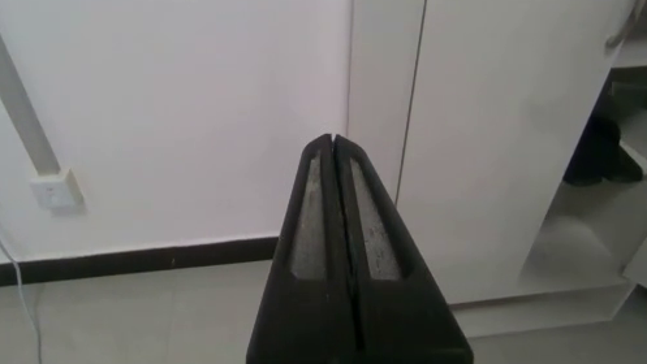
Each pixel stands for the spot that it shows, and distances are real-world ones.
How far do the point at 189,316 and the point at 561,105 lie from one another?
80.6 centimetres

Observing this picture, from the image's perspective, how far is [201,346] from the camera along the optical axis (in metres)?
0.871

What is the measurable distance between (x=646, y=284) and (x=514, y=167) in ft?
1.522

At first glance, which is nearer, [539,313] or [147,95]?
[147,95]

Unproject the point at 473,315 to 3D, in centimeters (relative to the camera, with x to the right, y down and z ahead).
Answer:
(32.4, 29.1, 94.6)

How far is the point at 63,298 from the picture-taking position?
0.916m

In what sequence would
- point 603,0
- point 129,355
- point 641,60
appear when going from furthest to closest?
point 129,355 → point 641,60 → point 603,0

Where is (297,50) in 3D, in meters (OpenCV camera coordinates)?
(-0.049, -0.240, 0.755)

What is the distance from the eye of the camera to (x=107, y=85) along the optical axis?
28.25 inches

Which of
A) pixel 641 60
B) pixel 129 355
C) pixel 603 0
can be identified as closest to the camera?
pixel 603 0

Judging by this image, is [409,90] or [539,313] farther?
[539,313]

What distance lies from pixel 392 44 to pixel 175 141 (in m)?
0.495

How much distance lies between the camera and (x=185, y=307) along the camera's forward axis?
92.5 centimetres

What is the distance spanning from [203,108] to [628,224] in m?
0.857

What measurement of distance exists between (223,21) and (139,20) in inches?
5.40

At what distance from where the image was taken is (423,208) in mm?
650

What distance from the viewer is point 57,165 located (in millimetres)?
781

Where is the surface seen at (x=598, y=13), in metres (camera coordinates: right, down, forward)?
(0.328, -0.202, 0.512)

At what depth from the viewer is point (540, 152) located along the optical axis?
0.630 meters

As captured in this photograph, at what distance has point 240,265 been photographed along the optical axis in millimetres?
1007

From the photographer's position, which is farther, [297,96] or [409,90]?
[297,96]

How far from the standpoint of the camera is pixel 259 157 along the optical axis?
0.867 meters

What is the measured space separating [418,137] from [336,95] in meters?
0.292
